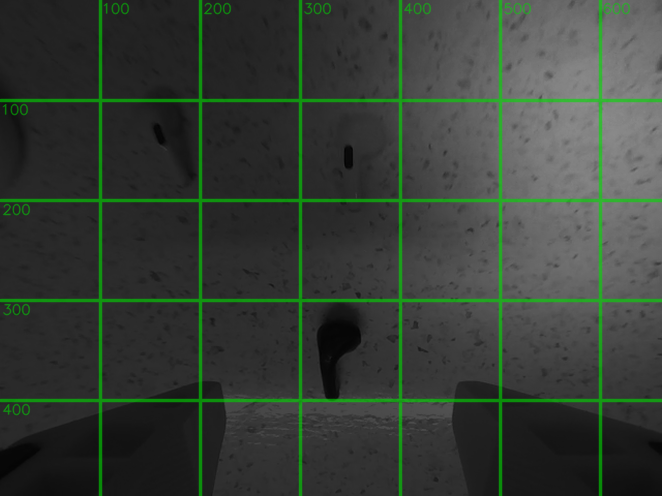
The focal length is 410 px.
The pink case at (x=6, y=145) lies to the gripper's left.
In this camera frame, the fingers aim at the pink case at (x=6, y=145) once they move up.
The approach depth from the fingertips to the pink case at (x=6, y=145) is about 85 mm.
